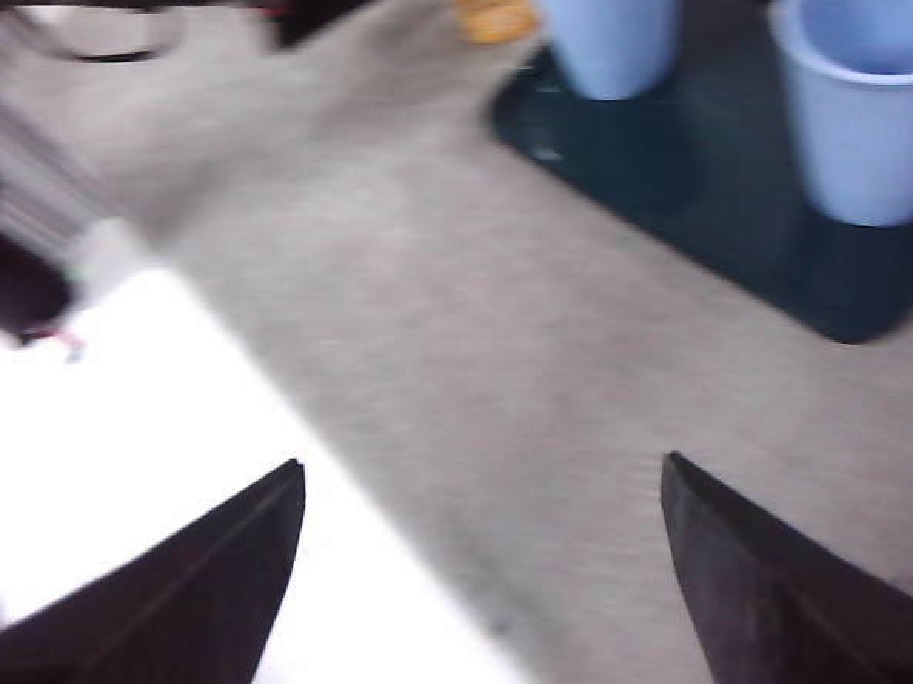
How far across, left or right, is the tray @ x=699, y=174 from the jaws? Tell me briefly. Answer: It's 11.5cm right.
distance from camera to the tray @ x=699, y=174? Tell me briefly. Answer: I'd estimate 36.5cm.
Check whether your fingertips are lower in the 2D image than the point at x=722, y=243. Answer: Yes.
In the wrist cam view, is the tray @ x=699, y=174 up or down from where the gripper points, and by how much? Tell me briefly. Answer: You need 0.7cm up.
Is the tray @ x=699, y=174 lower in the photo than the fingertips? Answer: No.
